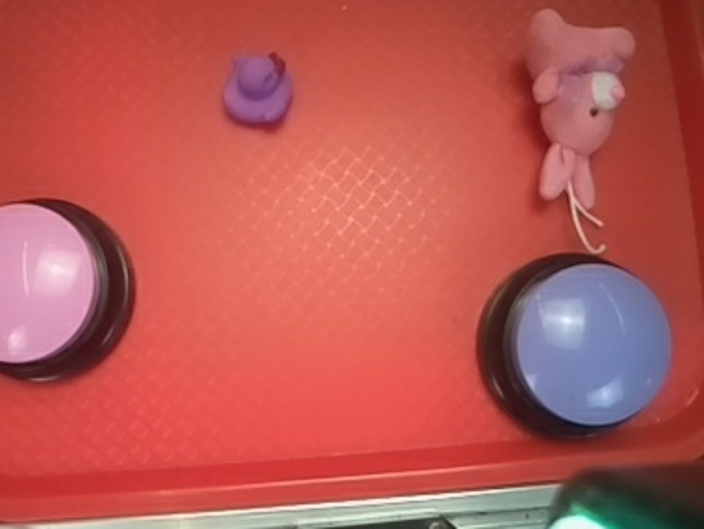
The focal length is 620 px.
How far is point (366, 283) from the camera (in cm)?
30.3
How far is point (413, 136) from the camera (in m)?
0.308
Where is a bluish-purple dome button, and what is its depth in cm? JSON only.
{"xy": [592, 332], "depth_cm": 27.1}
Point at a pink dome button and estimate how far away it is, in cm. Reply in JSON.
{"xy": [23, 279], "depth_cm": 27.0}
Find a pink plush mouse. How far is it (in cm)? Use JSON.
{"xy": [576, 89], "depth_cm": 28.2}
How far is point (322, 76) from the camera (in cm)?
31.0
